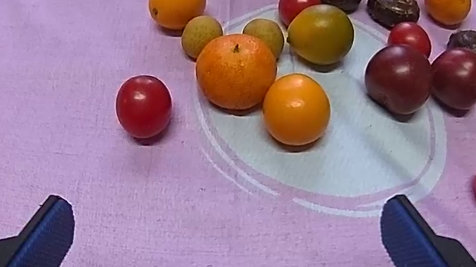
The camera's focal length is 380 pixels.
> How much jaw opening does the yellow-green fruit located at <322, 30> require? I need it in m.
0.039 m.
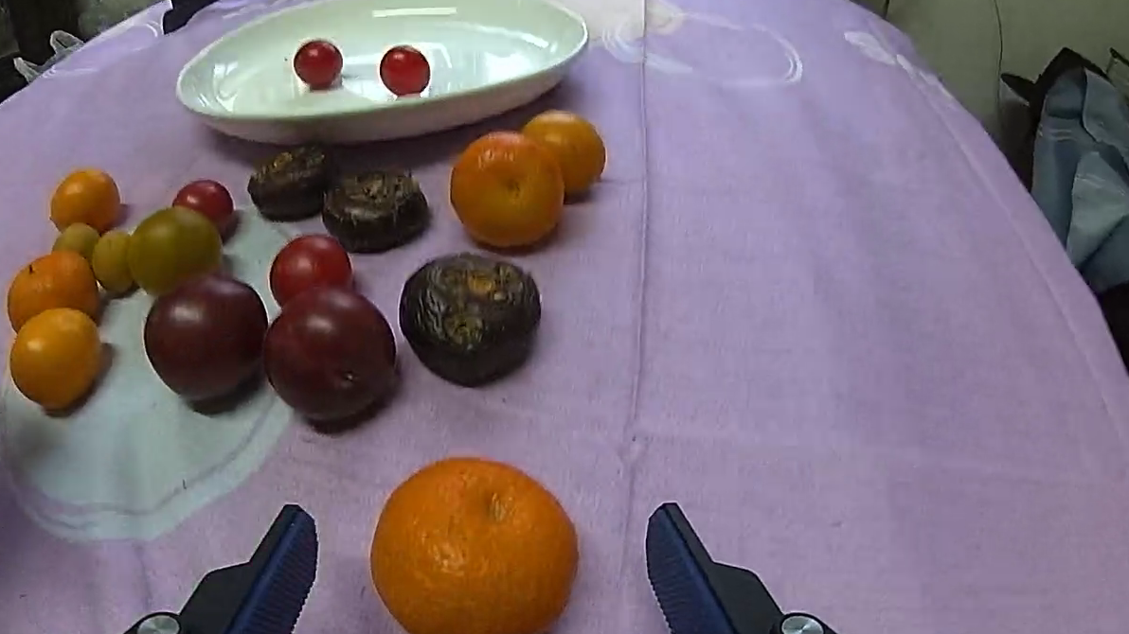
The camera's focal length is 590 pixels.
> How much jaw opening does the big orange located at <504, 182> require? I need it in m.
0.043 m.
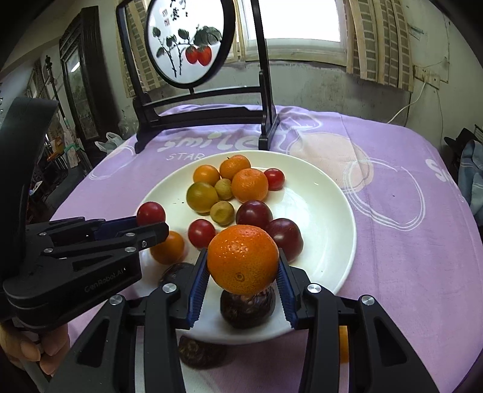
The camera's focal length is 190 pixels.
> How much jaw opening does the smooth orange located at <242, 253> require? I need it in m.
0.039 m.
